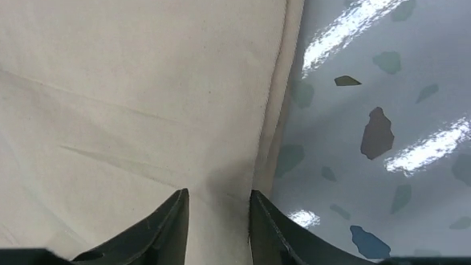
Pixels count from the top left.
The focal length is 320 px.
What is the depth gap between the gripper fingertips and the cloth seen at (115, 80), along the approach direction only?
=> about 7.0cm
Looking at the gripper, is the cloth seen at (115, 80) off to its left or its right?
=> left
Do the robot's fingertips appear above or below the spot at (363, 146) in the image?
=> below
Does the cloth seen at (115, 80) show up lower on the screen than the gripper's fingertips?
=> no
